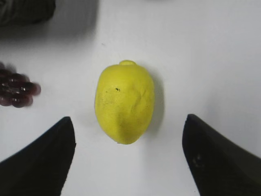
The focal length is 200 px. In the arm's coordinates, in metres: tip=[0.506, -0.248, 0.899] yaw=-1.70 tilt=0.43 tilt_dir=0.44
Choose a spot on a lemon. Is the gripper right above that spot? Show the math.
Lemon: at (124, 102)
Spot straight below the gripper: (143, 115)
Offset right in the picture ~ -0.015 m
Offset up in the picture ~ 0.011 m
Picture right, in the arm's axes = (cos(yaw), sin(yaw)) = (cos(-1.70), sin(-1.70)) = (-0.129, -0.992)
Picture up, in the arm's axes = (-sin(yaw), cos(yaw)) = (0.992, -0.129)
Move = offset right * picture right + offset up * picture up = -0.015 * (-0.129, -0.992) + 0.011 * (0.992, -0.129) = (0.013, 0.013) m
Goal = tip + move = (0.506, -0.248) + (0.013, 0.013) = (0.519, -0.235) m
Length of the move = sqrt(0.013**2 + 0.013**2) = 0.018 m
Lined up (within 0.02 m)? 0.018 < 0.02, so yes
